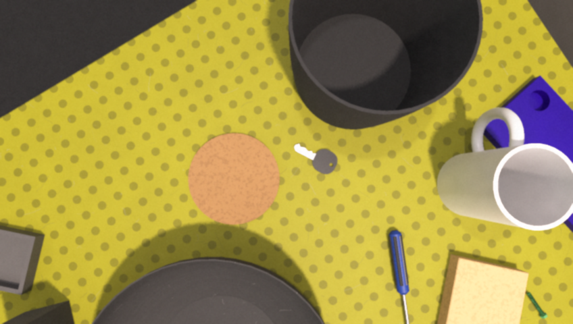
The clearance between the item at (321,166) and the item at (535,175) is 11 cm.
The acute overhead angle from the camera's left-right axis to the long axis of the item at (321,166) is 27°.
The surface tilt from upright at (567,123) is 90°.
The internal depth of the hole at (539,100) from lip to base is 1 cm.
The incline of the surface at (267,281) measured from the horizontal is 45°.
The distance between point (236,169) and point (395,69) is 20 cm.
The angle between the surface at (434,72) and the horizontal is 87°.
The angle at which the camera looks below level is 87°.
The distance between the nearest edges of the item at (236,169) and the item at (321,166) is 2 cm.
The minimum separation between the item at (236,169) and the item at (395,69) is 6 cm.
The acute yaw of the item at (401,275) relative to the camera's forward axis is 11°.
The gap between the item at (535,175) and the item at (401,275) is 6 cm.
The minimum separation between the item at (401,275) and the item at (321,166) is 8 cm.
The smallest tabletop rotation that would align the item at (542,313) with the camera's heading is 37°.
